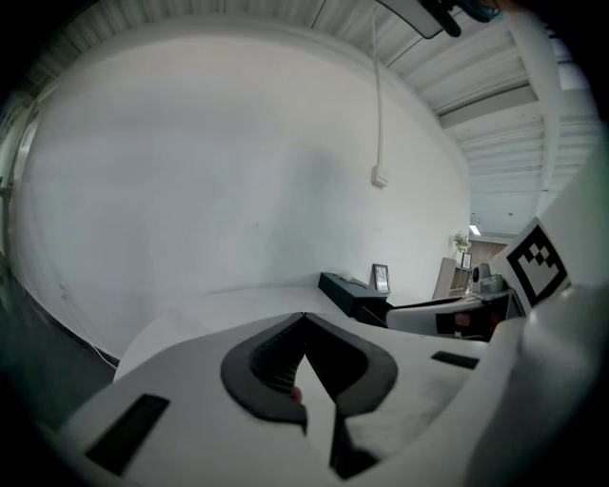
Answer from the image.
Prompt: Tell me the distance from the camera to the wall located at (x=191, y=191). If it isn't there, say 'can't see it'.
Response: roughly 39.1 centimetres

